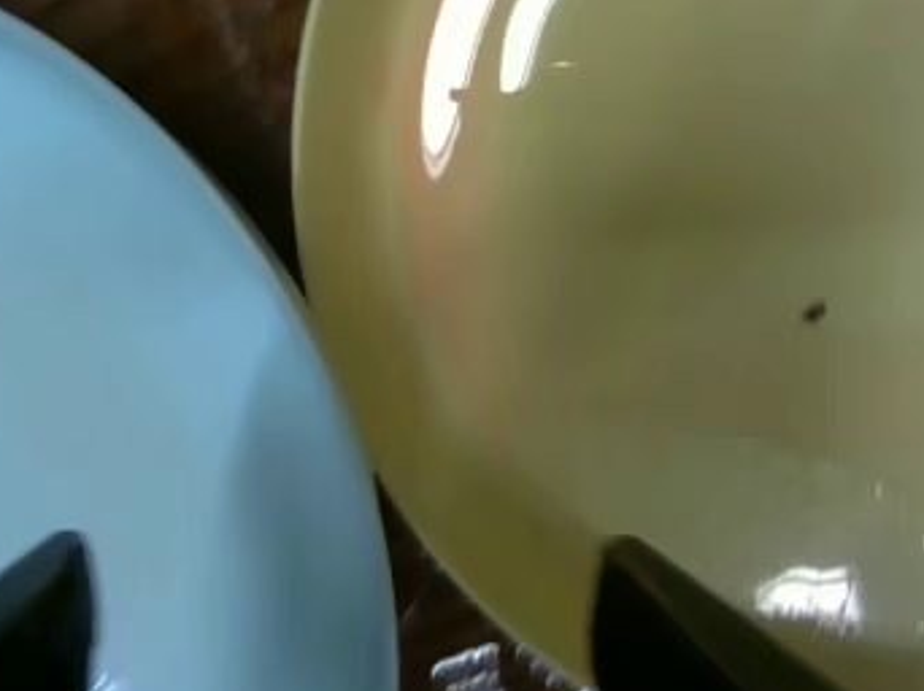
If something struck the yellow-green plate near column 782, row 184 on its left as seen in the photo, would the yellow-green plate near column 782, row 184 move toward the middle or the edge of the frame? The edge.
Which direction, left or right, would a camera pan that heads toward the yellow-green plate near column 782, row 184? Right.
